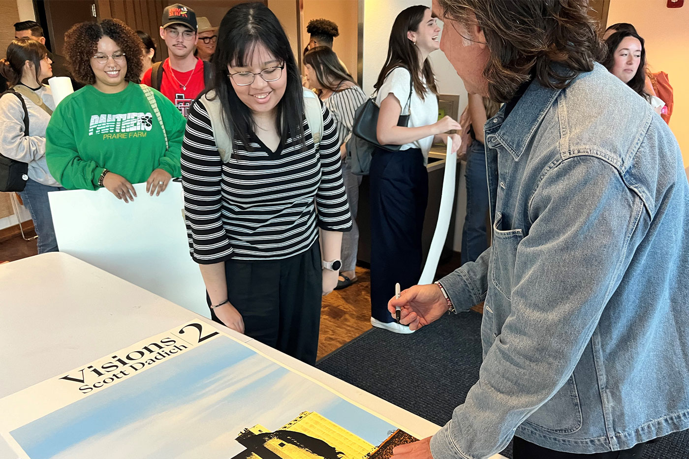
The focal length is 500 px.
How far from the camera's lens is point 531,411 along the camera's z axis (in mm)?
634

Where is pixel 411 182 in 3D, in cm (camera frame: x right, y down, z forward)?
(33, -23, 251)

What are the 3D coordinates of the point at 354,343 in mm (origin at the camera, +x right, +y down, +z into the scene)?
(52, 593, 2617)

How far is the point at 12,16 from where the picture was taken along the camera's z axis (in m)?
4.35

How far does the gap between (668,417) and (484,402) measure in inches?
12.8

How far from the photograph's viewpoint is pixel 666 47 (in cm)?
289

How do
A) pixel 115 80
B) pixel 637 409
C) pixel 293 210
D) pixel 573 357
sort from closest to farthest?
pixel 573 357 < pixel 637 409 < pixel 293 210 < pixel 115 80

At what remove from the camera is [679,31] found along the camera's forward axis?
2.82m

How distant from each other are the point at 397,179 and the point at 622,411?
1832mm

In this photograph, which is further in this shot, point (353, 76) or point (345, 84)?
point (353, 76)

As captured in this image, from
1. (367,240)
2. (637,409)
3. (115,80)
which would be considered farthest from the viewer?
(367,240)

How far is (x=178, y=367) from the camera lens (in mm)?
1063

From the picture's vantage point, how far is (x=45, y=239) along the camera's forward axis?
2648mm

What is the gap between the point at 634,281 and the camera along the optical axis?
67 cm

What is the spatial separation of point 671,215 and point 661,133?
11cm

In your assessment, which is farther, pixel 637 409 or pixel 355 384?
pixel 355 384

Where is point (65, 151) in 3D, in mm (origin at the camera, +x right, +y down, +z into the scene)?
(-1168, -328, 2113)

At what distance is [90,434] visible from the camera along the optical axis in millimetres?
872

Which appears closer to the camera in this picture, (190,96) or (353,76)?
(190,96)

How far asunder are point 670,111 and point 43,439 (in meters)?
3.20

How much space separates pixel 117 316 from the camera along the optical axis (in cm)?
129

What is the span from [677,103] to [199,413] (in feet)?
10.4

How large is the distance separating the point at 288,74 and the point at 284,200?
0.35 m
